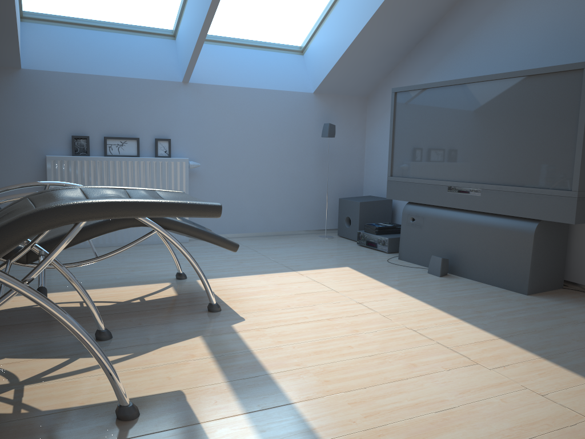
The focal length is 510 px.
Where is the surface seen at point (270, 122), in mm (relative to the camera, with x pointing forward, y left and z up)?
(5172, 225, 988)

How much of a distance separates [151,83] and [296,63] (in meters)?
1.61

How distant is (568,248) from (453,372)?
6.41 feet

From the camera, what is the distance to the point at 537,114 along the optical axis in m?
3.22

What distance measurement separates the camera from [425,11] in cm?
442

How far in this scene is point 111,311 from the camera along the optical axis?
8.99 ft

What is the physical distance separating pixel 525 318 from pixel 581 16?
208 cm

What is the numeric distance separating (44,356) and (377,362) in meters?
1.41

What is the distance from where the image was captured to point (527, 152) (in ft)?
10.8

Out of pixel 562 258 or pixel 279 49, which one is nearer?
pixel 562 258

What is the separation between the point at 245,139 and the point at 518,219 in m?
2.73

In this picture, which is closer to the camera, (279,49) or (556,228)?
(556,228)

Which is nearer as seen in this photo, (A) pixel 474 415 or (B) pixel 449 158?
(A) pixel 474 415

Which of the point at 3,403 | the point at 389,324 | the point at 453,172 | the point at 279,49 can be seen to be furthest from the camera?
the point at 279,49

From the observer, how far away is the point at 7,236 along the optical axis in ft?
4.86

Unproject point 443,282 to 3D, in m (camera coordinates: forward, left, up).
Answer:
(3.57, -1.06, -0.44)

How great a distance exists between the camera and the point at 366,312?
2845mm

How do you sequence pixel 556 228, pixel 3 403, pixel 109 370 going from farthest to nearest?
pixel 556 228 > pixel 3 403 > pixel 109 370

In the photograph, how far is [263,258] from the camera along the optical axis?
13.8ft

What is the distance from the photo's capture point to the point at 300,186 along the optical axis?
5.42 m

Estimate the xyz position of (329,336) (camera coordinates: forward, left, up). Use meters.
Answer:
(2.45, -0.18, -0.57)

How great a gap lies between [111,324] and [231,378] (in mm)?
877

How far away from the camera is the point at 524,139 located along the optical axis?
3.31 m
